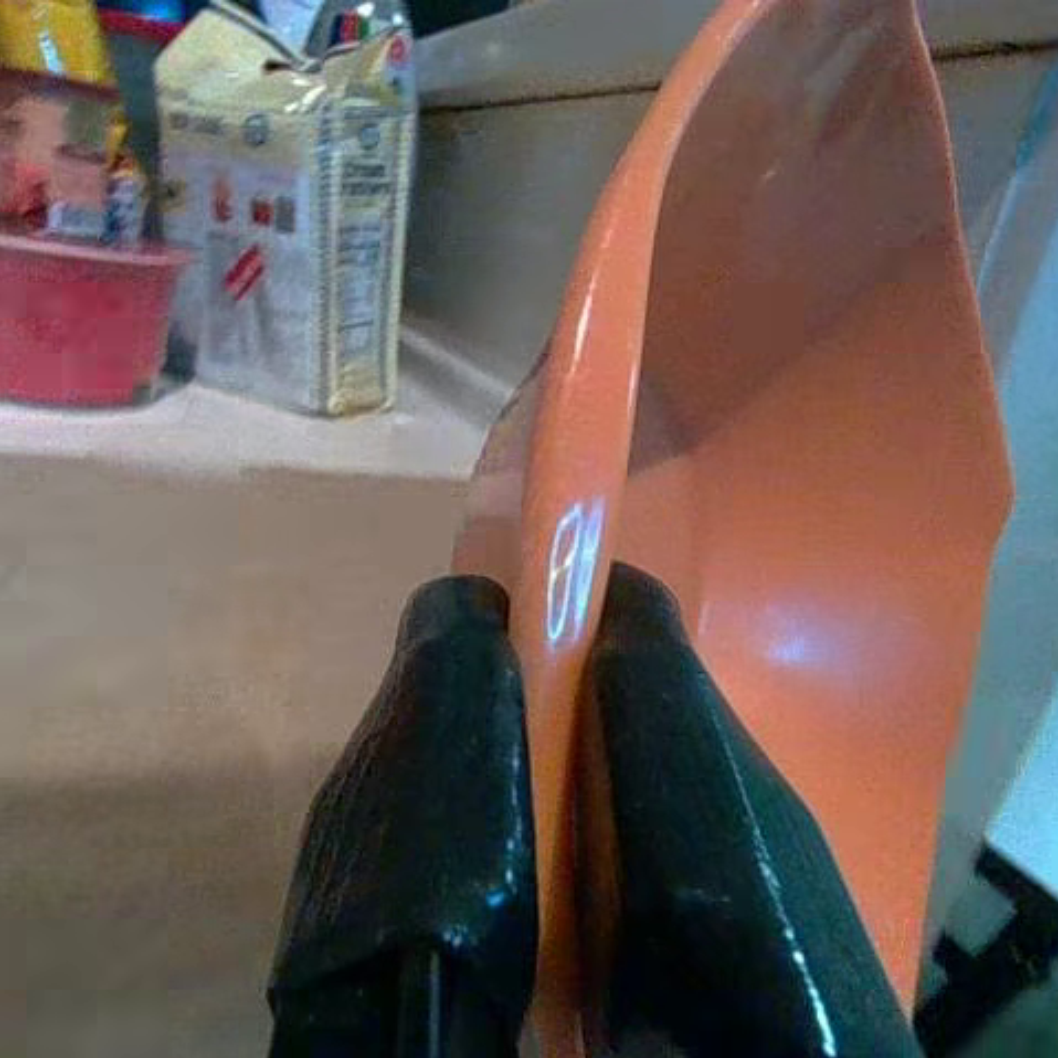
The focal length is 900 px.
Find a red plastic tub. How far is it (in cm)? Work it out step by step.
Location: (60, 321)
Edges: (38, 403), (58, 241)
Size in the image = √((58 − 38)² + (403 − 241)²) = 163 px
Actual size ≈ 8.3 cm
Distance from the camera = focal length × actual size / size in the image = 900 × 8.3 / 163 = 45.8 cm
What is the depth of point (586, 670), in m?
0.075
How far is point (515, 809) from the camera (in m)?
0.060
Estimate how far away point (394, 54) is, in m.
0.496
